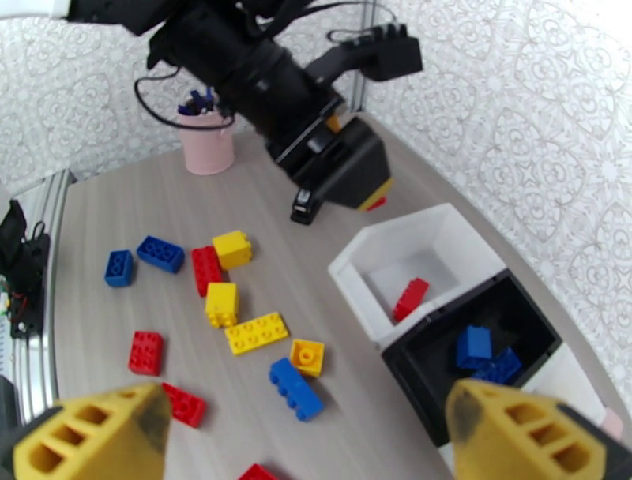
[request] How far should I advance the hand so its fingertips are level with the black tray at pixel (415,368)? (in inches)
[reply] Approximately 5.8 in.
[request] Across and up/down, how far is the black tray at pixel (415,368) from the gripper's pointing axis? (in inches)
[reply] It's 3.8 in to the right and 6.2 in down in the gripper's frame.
